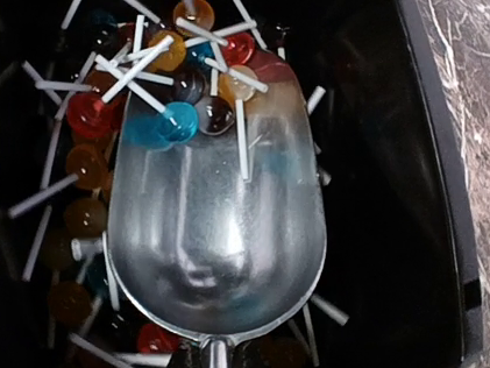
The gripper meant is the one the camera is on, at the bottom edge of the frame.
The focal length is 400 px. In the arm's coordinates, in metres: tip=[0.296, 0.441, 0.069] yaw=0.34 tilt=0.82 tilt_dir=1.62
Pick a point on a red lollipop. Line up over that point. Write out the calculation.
Red lollipop: at (241, 44)
Spot straight below the gripper: (215, 359)
Gap right in the picture ≈ 0.015 m
Gap up in the picture ≈ 0.105 m
Picture right, in the arm's axes = (cos(yaw), sin(yaw)) = (cos(0.34), sin(0.34)) = (0.943, 0.333)
Picture up, in the arm's axes = (-sin(yaw), cos(yaw)) = (-0.333, 0.943)
Move = gap right × picture right + gap up × picture up = 0.015 × (0.943, 0.333) + 0.105 × (-0.333, 0.943) = (-0.021, 0.104) m
Goal = tip + move = (0.296, 0.441) + (-0.021, 0.104) = (0.275, 0.545) m
Length of the move = √((-0.021)² + 0.104²) = 0.106 m
Lined up before moving (within 0.02 m)? 0.106 ≥ 0.02, so no
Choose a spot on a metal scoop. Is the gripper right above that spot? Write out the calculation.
Metal scoop: at (218, 254)
Spot straight below the gripper: (215, 359)
Gap right in the picture ≈ 0.003 m
Gap up in the picture ≈ 0.029 m
Picture right, in the arm's axes = (cos(yaw), sin(yaw)) = (cos(0.34), sin(0.34)) = (0.943, 0.333)
Picture up, in the arm's axes = (-sin(yaw), cos(yaw)) = (-0.333, 0.943)
Move = gap right × picture right + gap up × picture up = 0.003 × (0.943, 0.333) + 0.029 × (-0.333, 0.943) = (-0.007, 0.028) m
Goal = tip + move = (0.296, 0.441) + (-0.007, 0.028) = (0.289, 0.469) m
Length of the move = √((-0.007)² + 0.028²) = 0.029 m
Lined up (within 0.02 m)? 0.029 ≥ 0.02, so no
